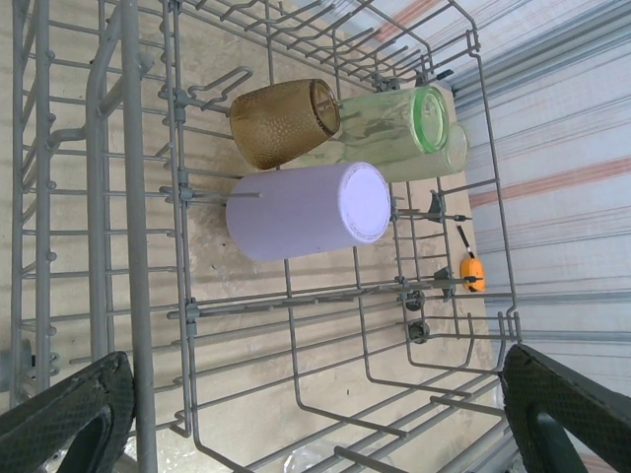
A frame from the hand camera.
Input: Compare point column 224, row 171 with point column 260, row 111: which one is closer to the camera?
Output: It looks like point column 260, row 111 is nearer.
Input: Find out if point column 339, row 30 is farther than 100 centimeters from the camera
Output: Nope
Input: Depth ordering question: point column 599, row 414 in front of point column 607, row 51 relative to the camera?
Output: Yep
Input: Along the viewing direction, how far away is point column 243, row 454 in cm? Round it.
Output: Close to 36 centimeters.
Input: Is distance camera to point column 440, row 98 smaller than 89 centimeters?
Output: Yep
